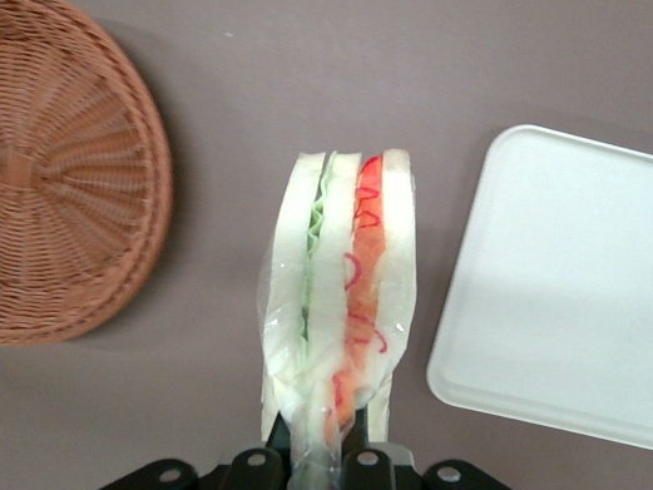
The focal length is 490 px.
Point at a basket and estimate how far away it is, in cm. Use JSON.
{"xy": [65, 183], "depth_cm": 42.5}
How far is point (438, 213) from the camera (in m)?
0.439
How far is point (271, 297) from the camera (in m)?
0.148
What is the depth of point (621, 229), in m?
0.436
